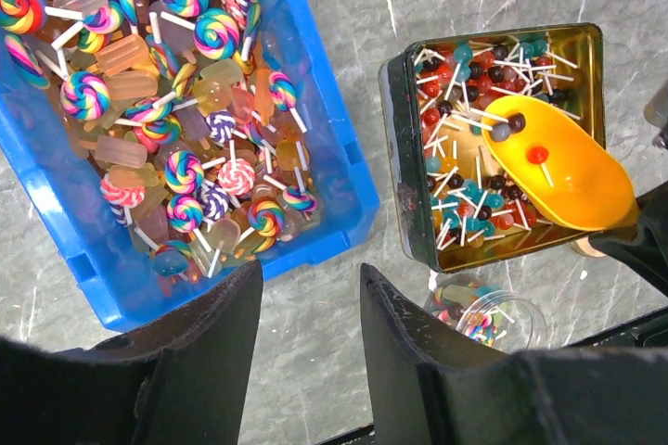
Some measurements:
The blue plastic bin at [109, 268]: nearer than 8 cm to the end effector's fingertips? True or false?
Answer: false
